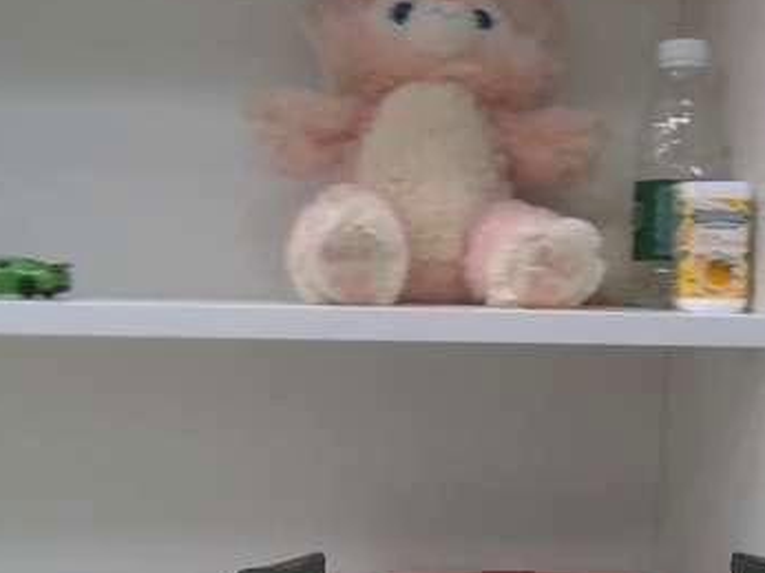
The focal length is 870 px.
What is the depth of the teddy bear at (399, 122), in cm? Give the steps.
Real span ≈ 23.4 cm
Opposite edges: (259, 122), (600, 122)
Span in the image = 600 - 259 = 341 px
Distance from the camera = focal length · real span / span in the image = 870 · 23.4 / 341 = 59.7 cm
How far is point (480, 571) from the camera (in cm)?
74.2
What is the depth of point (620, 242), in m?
0.68
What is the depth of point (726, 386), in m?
0.59
